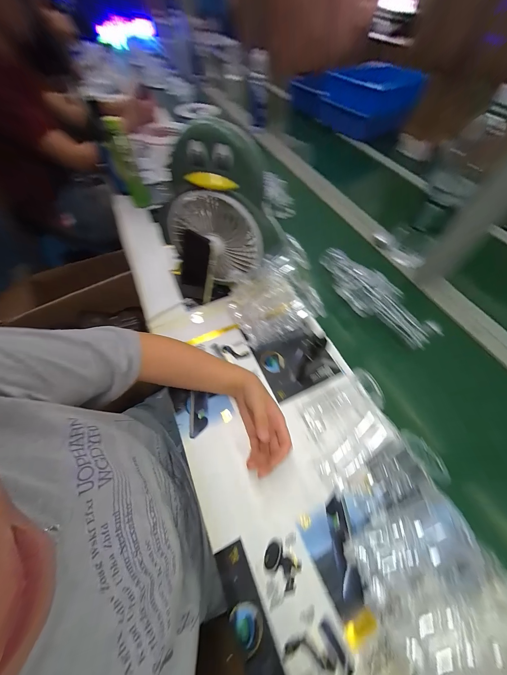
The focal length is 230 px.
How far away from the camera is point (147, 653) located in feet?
0.633

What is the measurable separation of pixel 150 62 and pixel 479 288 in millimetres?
2632

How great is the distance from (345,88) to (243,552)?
1513mm

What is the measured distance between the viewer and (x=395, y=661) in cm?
26.9

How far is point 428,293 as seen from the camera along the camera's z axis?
0.580m

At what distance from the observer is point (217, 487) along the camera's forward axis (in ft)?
1.179

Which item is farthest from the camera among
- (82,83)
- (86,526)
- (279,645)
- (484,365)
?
(82,83)

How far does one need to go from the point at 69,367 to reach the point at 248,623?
37.7 centimetres

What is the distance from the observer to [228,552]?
318mm

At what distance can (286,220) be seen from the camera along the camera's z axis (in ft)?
2.402

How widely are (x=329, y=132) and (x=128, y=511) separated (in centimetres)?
151.1

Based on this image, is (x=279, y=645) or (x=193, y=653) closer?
(x=193, y=653)

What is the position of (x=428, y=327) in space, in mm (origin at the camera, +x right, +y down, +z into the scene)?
(338, -20, 449)

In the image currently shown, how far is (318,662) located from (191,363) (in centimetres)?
39.8

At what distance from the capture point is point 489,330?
21.08 inches

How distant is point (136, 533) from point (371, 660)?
31.2cm

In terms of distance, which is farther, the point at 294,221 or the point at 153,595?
the point at 294,221

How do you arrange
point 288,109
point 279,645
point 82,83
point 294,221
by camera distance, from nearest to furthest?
point 279,645 → point 294,221 → point 288,109 → point 82,83

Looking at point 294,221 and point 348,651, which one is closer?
point 348,651

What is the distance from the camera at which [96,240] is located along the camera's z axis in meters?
1.097

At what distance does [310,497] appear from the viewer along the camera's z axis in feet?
1.157

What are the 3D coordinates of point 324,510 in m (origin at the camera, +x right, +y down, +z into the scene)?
(0.104, 0.256, 0.343)

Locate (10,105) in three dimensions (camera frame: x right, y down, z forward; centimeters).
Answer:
(-77.3, -73.9, 74.3)
